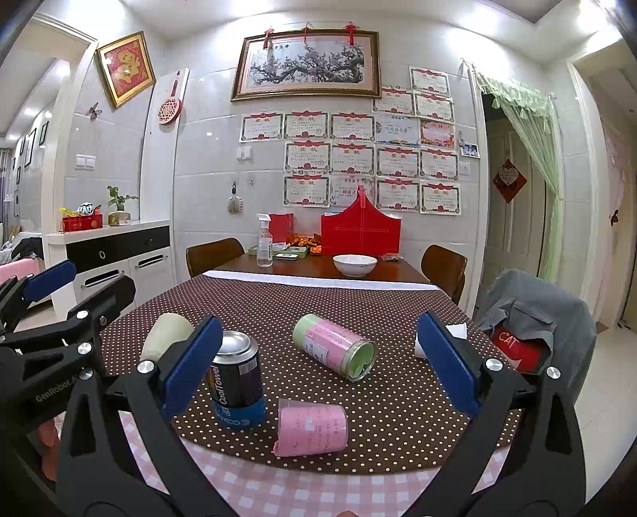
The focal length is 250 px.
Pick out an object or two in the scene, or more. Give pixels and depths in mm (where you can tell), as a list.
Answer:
- pink checked cloth (279,489)
- spray bottle (265,247): 1017 mm
- brown dotted cloth (287,306): 613 mm
- white bowl (354,265): 876 mm
- long table (303,271): 963 mm
- pink cup (313,428): 187 mm

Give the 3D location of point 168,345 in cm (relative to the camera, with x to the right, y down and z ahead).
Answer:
(-21.6, 14.2, 28.0)

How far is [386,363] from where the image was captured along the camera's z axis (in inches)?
14.83

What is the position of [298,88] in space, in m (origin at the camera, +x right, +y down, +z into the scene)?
(-0.137, -1.013, 1.346)

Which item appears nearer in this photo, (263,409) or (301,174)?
(263,409)

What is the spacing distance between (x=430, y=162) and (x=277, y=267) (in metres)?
1.118

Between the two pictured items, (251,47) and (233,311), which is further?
(251,47)

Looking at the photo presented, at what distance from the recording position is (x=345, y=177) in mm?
1427

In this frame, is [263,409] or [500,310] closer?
[263,409]

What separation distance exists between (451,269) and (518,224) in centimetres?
153.6

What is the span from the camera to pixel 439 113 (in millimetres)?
1303

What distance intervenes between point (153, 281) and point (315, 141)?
1.394 metres

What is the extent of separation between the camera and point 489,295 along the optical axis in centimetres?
72.9

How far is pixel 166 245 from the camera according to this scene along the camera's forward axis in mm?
1507

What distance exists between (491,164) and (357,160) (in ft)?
5.618

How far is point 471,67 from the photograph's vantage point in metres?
1.192

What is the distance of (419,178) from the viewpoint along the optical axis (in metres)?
1.389

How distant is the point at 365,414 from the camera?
0.261 metres
